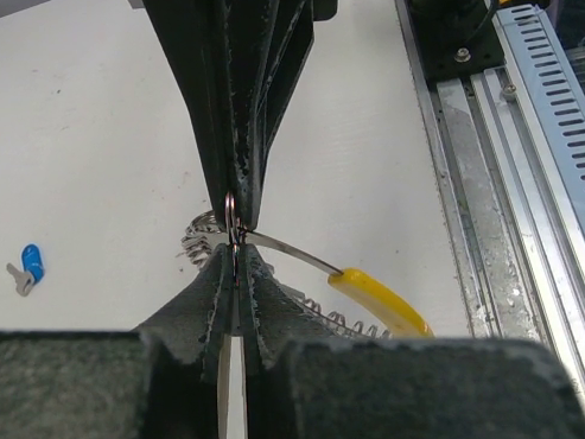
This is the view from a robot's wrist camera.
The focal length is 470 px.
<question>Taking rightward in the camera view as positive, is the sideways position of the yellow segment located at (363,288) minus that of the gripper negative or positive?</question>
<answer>positive</answer>
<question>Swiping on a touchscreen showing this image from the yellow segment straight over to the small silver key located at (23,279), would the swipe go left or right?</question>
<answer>left</answer>
